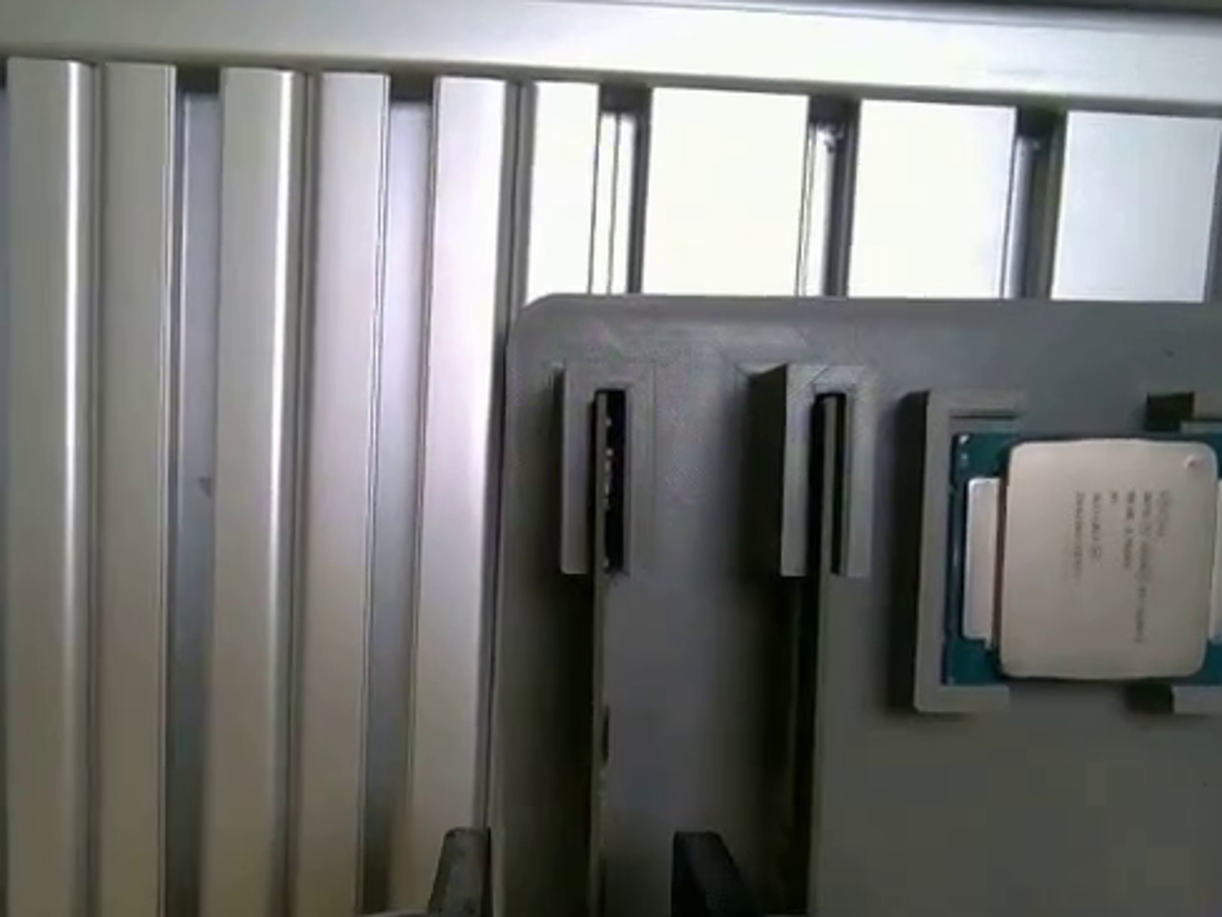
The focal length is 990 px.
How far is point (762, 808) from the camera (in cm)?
18.9
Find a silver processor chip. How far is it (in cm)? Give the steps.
Location: (1110, 527)
Endpoints: (1101, 678), (1114, 438)
Apparent size = sqrt((1114 - 1101)^2 + (678 - 438)^2) = 240 px
Real size: about 4.2 cm
Depth = focal length * real size / apparent size = 990 * 4.2 / 240 = 17.3 cm
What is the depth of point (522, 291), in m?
0.190
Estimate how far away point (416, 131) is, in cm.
19.0
